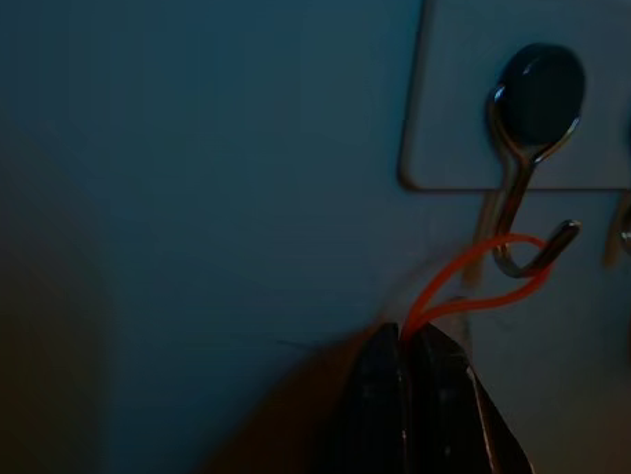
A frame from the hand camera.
Question: In this picture, how far from the camera is pixel x=418, y=29?
Answer: 96 millimetres

Question: What depth does the camera see pixel x=558, y=341 at?
Answer: 144 millimetres

Question: Depth estimate for pixel x=291, y=66, please.
Answer: 90 millimetres

Question: distance pixel x=375, y=17 and pixel x=510, y=167
Answer: 42 millimetres

Question: If you measured from the camera, would pixel x=375, y=17 or pixel x=577, y=150 be closer?
Answer: Pixel x=375, y=17

